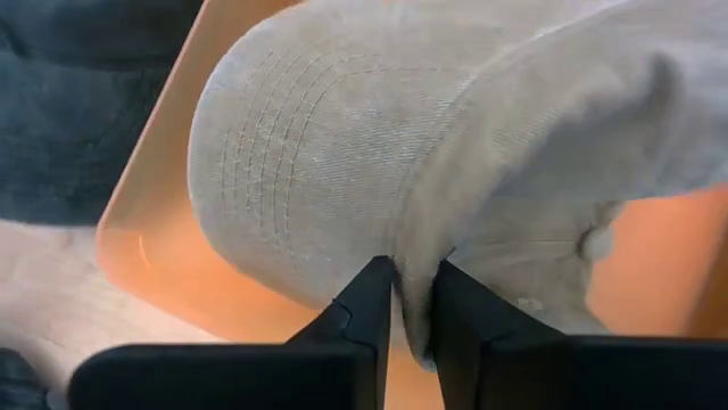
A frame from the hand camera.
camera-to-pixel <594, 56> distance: 10.1 cm
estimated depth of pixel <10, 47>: 16.0 cm
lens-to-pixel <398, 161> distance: 10.1 cm
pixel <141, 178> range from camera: 13.7 cm
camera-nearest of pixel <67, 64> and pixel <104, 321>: pixel <67, 64>
